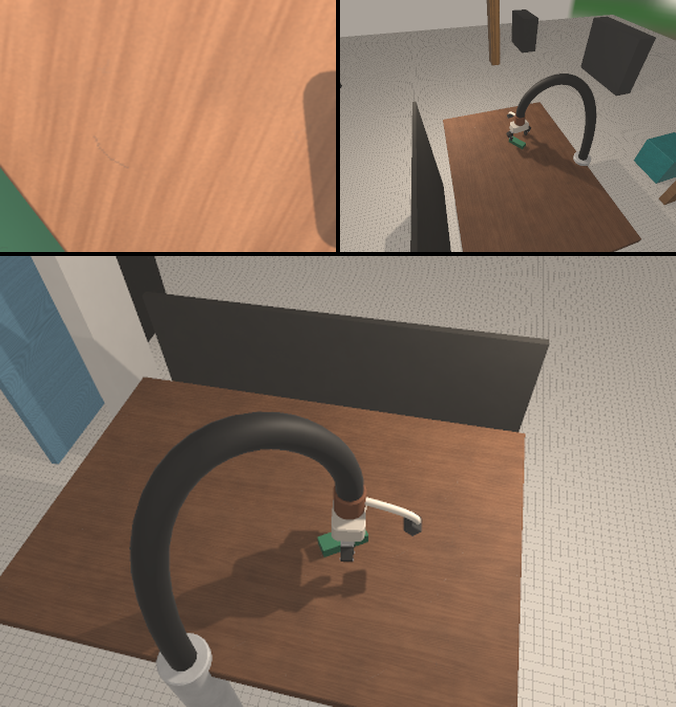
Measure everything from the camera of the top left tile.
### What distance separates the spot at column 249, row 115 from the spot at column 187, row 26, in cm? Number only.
2.1

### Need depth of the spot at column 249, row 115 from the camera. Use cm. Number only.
12.8

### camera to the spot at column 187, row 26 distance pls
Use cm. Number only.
11.6

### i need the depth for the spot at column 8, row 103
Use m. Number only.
0.122

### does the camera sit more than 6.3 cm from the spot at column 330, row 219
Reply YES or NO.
YES

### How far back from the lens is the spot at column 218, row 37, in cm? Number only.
11.8

